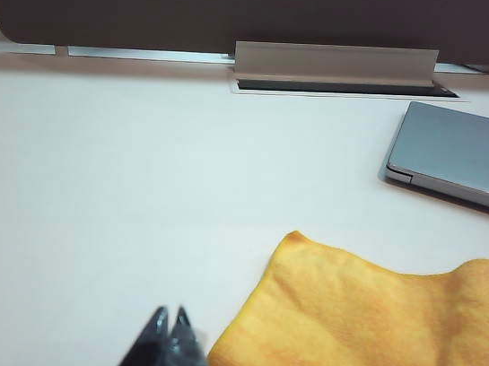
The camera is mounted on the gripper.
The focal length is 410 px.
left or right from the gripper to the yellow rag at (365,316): Right
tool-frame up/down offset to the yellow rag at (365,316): Down by 0.14 meters
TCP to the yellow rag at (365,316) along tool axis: 0.12 meters
